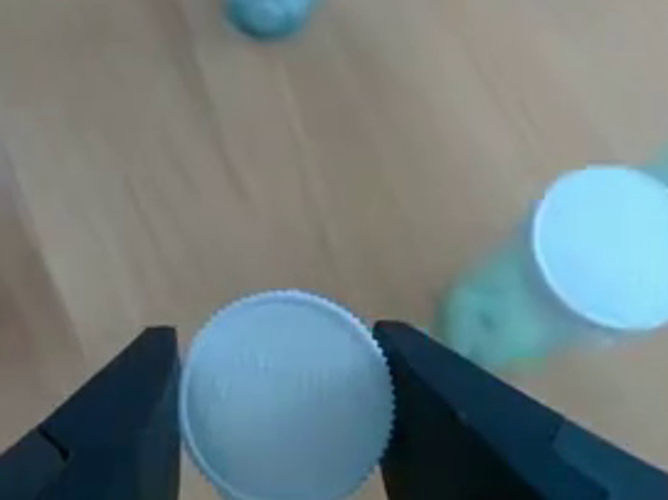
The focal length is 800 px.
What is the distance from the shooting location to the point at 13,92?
18.8 cm

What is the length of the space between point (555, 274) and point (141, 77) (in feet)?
0.38

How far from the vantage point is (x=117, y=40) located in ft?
0.64

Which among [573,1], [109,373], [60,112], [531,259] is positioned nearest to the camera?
[109,373]

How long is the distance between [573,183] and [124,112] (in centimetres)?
10.8

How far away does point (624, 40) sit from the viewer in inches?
8.64

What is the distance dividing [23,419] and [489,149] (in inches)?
8.26

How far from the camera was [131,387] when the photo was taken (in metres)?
0.08

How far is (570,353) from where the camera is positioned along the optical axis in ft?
0.64

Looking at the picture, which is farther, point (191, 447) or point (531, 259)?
point (531, 259)

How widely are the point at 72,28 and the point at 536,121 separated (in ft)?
0.39

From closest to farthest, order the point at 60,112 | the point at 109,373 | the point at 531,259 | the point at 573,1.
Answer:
the point at 109,373, the point at 531,259, the point at 60,112, the point at 573,1

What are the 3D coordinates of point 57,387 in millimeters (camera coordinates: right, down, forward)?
(-111, 55, 310)

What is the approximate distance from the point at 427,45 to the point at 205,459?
0.15 meters

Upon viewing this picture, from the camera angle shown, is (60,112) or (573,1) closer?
(60,112)

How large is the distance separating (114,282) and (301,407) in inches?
3.88

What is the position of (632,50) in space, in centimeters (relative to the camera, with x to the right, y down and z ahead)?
(7.6, -5.2, 21.9)

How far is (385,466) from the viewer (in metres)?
0.10

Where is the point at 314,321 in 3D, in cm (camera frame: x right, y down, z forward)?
(-0.3, 0.8, 9.4)

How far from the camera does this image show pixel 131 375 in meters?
0.09

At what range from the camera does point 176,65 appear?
197 millimetres

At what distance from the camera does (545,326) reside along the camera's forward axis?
0.14m

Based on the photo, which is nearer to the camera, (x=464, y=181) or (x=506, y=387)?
(x=506, y=387)
